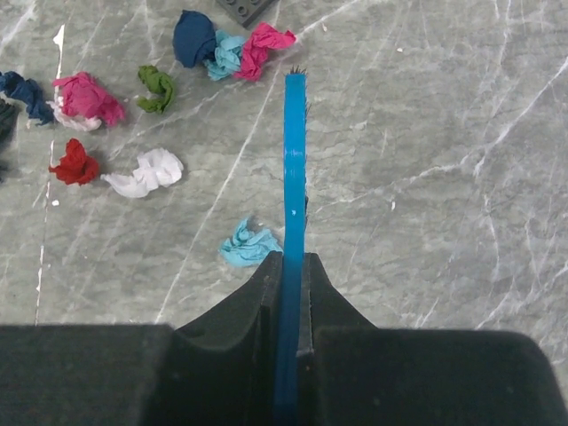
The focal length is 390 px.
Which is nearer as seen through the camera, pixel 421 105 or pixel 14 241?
pixel 421 105

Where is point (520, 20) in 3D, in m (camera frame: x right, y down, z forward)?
(0.234, -0.191, 0.363)

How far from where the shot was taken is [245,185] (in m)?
0.38

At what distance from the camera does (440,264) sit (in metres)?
0.36

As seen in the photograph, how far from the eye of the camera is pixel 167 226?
38.2cm

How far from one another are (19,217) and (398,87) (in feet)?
1.29

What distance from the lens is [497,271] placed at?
0.36 metres

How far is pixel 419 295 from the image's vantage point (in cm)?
36.5

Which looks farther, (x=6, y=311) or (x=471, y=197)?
(x=6, y=311)

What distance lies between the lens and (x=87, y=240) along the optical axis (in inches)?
15.22

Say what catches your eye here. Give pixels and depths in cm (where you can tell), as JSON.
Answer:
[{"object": "thin blue brush", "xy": [293, 160]}, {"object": "teal wad", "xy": [249, 244], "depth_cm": 35.3}]

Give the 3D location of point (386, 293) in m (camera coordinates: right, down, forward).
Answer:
(0.100, 0.078, 0.368)

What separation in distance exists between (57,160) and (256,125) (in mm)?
198

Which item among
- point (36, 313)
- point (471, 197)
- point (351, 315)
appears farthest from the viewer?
point (36, 313)

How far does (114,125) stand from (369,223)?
26.7 centimetres

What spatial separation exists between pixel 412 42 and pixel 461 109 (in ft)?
0.27

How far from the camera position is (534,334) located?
35.8 cm

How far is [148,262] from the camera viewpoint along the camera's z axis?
15.06 inches
